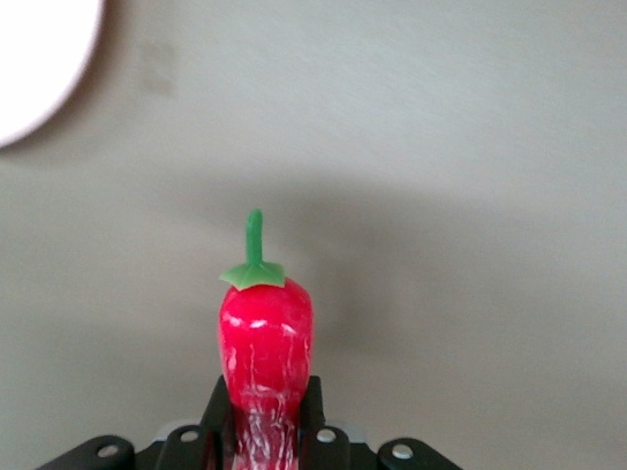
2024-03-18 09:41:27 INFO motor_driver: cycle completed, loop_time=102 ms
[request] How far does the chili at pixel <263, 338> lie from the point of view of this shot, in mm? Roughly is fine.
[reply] 132
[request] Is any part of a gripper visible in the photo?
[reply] Yes, it is.
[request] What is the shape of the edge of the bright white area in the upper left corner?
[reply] Its edge is curved, like part of a circle.
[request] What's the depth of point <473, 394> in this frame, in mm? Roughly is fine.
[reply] 278
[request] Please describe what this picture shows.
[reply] A glossy red artificial-looking chili pepper with a green stem is positioned between the black jaws of a gripper, against a plain, pale grey background with a bright white rounded shape in the upper left corner.
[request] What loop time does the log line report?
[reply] The log line reports a loop time of 102 ms.
